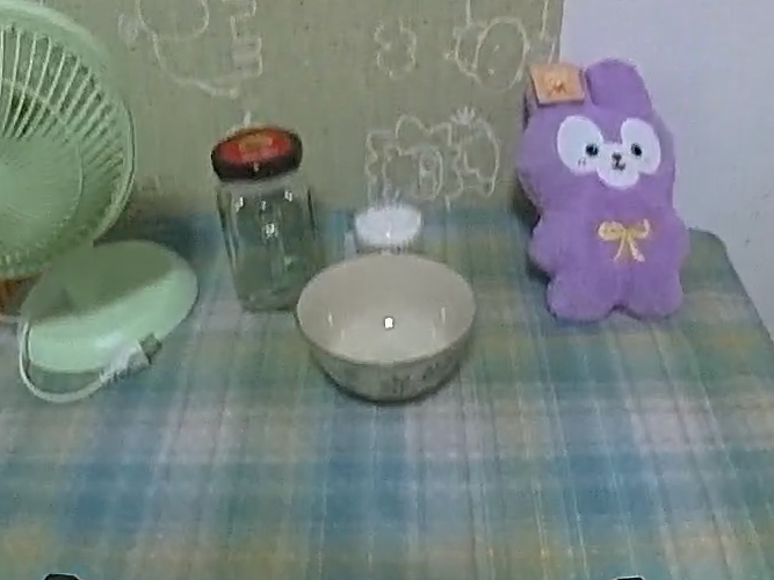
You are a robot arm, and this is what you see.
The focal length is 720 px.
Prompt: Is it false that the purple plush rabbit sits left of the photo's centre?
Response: Yes

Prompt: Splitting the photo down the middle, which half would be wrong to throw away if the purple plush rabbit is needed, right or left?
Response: Right

